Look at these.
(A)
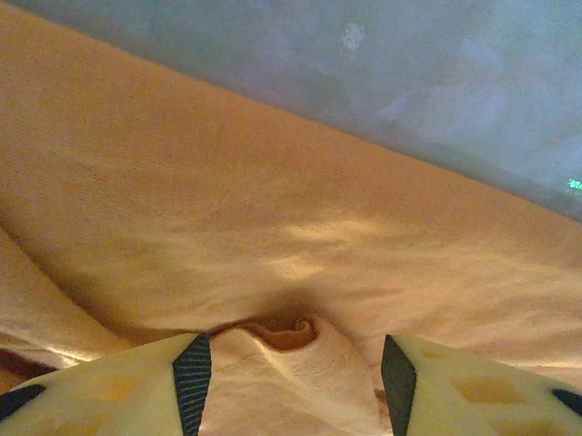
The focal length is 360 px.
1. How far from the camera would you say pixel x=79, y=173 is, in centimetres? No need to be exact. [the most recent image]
The camera is 8 cm from pixel x=79, y=173.
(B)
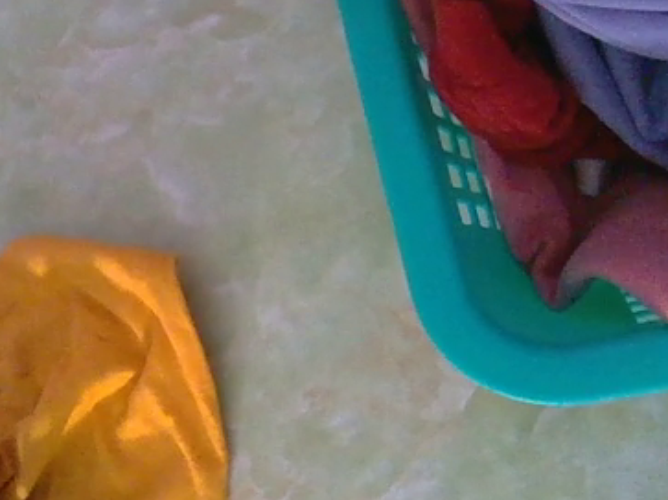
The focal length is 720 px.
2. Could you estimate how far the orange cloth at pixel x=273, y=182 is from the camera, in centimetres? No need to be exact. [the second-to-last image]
It's about 9 cm away.
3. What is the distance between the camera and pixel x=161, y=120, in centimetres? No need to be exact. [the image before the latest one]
That's 8 cm.
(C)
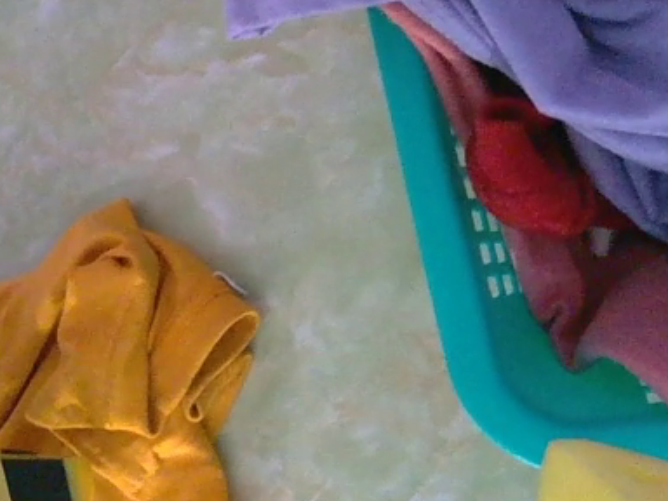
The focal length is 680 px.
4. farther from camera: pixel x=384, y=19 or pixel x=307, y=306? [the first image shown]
My answer is pixel x=307, y=306.
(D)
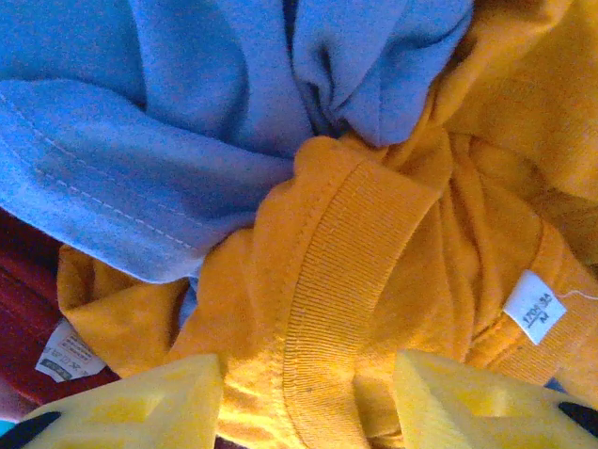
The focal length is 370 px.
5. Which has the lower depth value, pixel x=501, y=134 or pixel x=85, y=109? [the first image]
Pixel x=85, y=109 is in front.
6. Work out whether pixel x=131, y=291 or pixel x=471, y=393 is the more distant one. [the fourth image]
Pixel x=131, y=291 is more distant.
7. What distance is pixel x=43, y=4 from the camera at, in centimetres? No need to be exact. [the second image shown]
Its depth is about 37 cm.
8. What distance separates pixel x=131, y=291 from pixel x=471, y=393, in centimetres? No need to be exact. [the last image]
approx 13 cm
